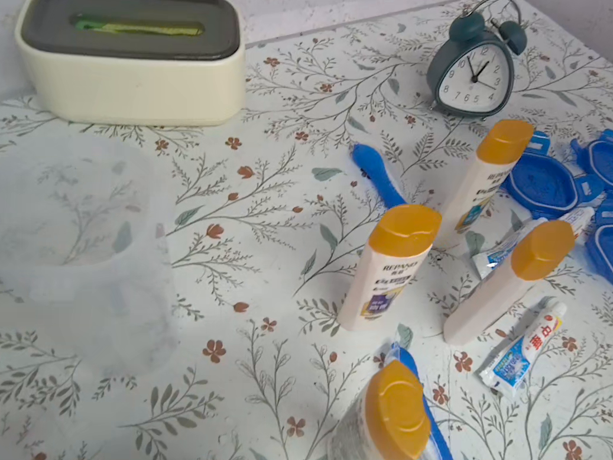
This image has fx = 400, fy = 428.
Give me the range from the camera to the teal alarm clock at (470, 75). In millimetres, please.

432 mm

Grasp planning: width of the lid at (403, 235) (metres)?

0.034 m

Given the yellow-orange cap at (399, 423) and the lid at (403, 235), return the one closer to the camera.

the yellow-orange cap

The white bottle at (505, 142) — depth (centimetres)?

27.8 cm

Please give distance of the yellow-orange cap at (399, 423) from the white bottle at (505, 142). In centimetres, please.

20.9 cm

